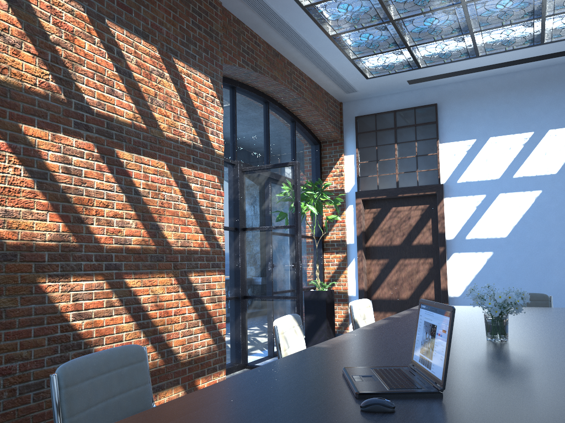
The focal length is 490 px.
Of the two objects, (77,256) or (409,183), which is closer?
(77,256)

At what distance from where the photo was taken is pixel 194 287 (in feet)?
14.6

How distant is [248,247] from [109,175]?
2616mm

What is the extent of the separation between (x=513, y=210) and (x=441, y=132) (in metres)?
1.61

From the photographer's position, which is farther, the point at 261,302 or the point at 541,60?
the point at 541,60

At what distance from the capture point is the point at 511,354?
86.5 inches

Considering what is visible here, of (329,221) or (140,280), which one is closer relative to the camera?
(140,280)

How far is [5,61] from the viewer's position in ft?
9.66

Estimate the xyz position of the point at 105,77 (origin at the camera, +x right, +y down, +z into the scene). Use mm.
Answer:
(-1320, -1145, 3637)

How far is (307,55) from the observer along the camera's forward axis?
642 cm

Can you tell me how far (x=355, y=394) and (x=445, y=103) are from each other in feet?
22.7

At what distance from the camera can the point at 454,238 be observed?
24.3ft

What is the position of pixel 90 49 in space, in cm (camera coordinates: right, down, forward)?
(-139, -131, 353)

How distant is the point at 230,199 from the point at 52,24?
3014 millimetres

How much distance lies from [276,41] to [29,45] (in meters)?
3.50

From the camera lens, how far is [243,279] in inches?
235

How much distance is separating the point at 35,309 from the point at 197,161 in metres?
2.07

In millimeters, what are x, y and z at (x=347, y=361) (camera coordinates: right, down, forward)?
(285, 568, 2132)

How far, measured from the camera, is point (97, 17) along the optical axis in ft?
11.8

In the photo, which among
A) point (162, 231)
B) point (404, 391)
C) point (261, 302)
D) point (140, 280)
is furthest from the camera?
point (261, 302)

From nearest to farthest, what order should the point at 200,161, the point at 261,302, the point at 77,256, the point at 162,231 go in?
1. the point at 77,256
2. the point at 162,231
3. the point at 200,161
4. the point at 261,302

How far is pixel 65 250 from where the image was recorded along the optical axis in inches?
128

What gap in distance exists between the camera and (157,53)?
4.18 meters
